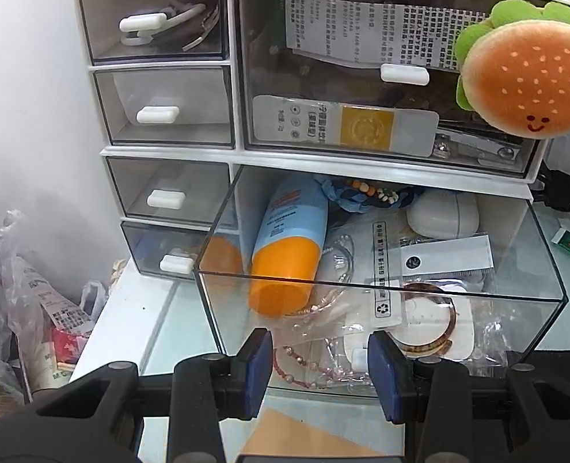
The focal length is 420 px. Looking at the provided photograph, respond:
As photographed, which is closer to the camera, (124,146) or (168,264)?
(124,146)

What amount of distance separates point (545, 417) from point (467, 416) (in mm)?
15

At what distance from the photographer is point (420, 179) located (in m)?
0.185

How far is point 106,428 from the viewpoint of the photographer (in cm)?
6.4

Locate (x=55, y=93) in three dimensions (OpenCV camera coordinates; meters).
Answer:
(-0.232, -0.137, 0.369)

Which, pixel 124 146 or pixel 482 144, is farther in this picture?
pixel 124 146

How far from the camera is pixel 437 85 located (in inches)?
6.43

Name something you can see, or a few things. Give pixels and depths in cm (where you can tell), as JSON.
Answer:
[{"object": "white earbud case", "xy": [443, 216], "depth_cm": 20.9}, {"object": "beaded bracelet", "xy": [369, 193]}, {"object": "plush burger", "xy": [536, 78], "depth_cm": 12.0}]

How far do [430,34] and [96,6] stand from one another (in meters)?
0.143

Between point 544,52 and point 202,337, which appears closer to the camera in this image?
point 544,52

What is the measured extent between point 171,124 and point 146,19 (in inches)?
2.12

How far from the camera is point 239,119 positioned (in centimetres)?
18.6

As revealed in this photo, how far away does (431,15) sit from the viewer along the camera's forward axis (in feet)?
0.473

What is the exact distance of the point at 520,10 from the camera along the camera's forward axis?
0.380 feet

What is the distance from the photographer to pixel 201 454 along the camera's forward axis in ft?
0.195

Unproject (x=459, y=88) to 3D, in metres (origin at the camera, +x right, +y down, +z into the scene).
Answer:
(0.063, -0.053, 0.142)

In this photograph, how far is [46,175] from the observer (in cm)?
44.4

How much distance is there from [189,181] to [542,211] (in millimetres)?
266
